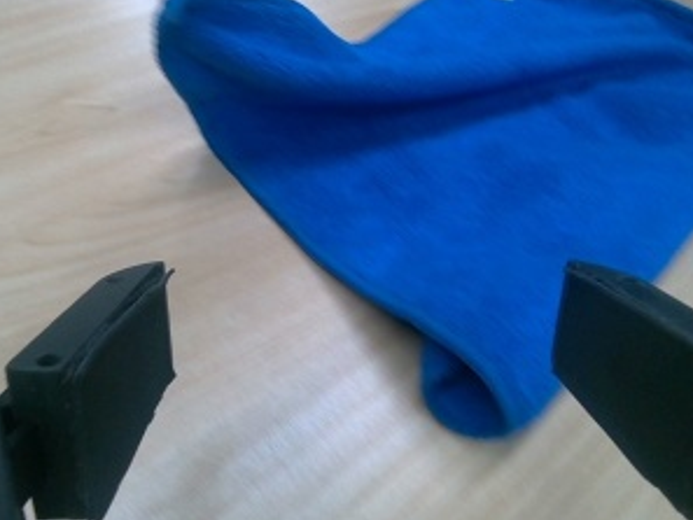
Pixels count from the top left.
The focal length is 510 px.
For this image, determine the depth of the blue cloth at pixel <491, 180>. In meters, please.
0.212
i need the depth for the surface at <194, 94>
In meters, please.
0.173
Tell me the distance from the camera to the surface at <649, 157>. In meters, please.
0.238
The surface at <498, 346> and the surface at <157, 308>: distance (meters)?
0.119
What distance is there between the blue cloth at pixel <491, 180> and the surface at <437, 215> (meters)?
0.032
